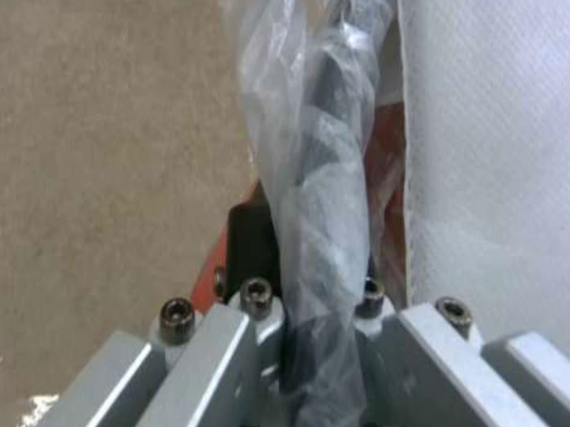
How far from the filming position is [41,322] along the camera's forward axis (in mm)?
393

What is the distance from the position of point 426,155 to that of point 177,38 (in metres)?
0.524

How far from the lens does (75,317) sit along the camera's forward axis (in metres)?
0.406

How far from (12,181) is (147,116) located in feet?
0.550

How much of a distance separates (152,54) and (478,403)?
54.8 cm

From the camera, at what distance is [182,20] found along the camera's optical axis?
1.870ft

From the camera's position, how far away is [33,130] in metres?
0.450

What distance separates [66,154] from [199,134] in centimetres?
16.3

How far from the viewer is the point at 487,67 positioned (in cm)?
10.4

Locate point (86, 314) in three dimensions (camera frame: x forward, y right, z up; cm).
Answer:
(40.9, -21.2, -8.1)

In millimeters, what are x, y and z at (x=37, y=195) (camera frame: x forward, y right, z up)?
(429, -283, 15)

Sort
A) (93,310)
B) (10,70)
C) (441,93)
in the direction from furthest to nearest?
1. (10,70)
2. (93,310)
3. (441,93)

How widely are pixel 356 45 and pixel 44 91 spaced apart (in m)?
0.495

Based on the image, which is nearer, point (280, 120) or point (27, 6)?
point (280, 120)

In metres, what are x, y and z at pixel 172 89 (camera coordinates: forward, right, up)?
(0.527, -0.154, 0.128)

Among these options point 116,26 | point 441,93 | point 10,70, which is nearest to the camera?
point 441,93

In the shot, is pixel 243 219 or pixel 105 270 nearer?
pixel 243 219

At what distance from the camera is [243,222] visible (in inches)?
4.63

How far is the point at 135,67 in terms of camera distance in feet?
1.706

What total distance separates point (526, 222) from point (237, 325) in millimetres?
81

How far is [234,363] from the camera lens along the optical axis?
0.080 meters

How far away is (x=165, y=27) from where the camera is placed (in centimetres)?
55.7

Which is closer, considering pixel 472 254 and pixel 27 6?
pixel 472 254
